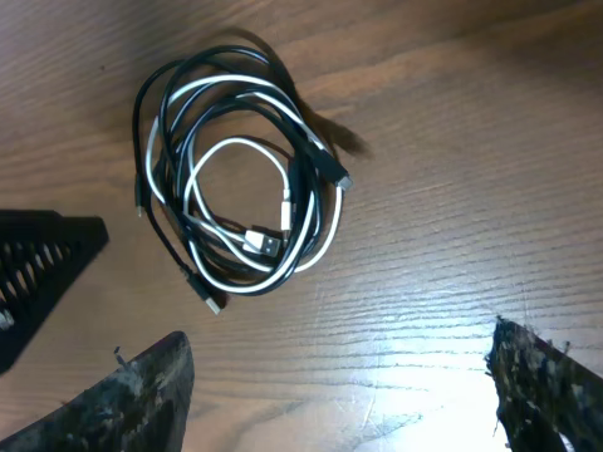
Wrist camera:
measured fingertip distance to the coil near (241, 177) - 0.204 metres
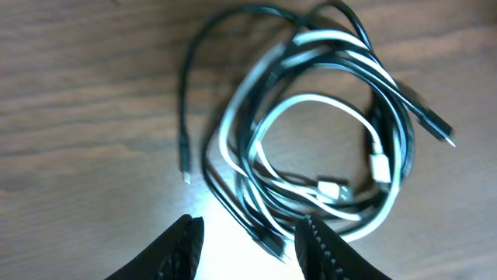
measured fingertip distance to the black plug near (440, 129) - 0.153 metres
